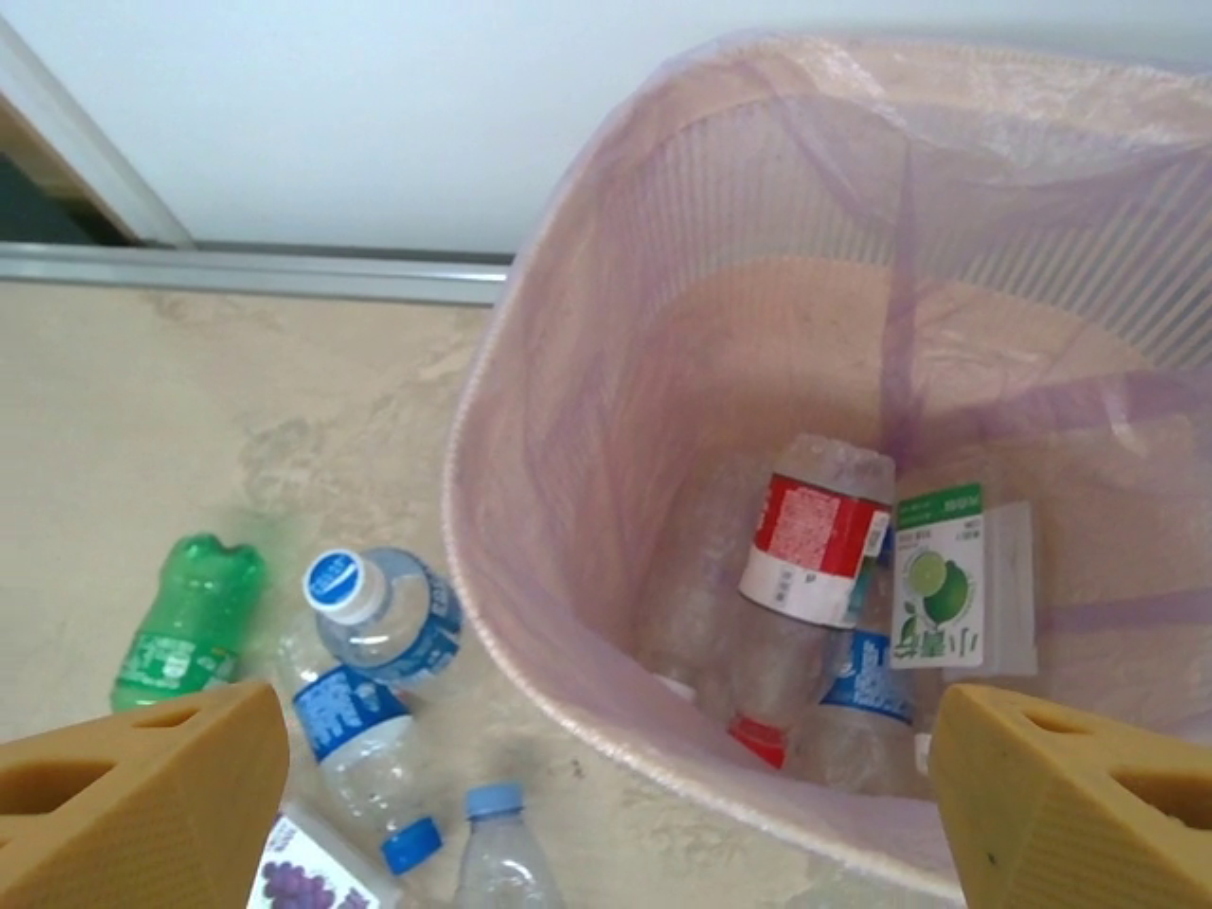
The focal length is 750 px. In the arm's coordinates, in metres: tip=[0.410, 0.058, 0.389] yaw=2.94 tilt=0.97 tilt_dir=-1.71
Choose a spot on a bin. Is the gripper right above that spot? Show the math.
Bin: at (569, 341)
Where the gripper would land: (640, 776)
Error right in the picture ≈ -0.022 m
Error up in the picture ≈ 0.137 m
Picture right, in the arm's axes = (cos(yaw), sin(yaw)) = (cos(2.94), sin(2.94)) = (-0.980, 0.200)
Picture up, in the arm's axes = (-sin(yaw), cos(yaw)) = (-0.200, -0.980)
Move = error right · picture right + error up · picture up = -0.022 · (-0.980, 0.200) + 0.137 · (-0.200, -0.980) = (-0.006, -0.139) m
Goal = tip + move = (0.410, 0.058) + (-0.006, -0.139) = (0.404, -0.081) m
Length of the move = √((-0.006)² + (-0.139)²) = 0.139 m
Lined up (within 0.02 m)? 0.139 ≥ 0.02, so no
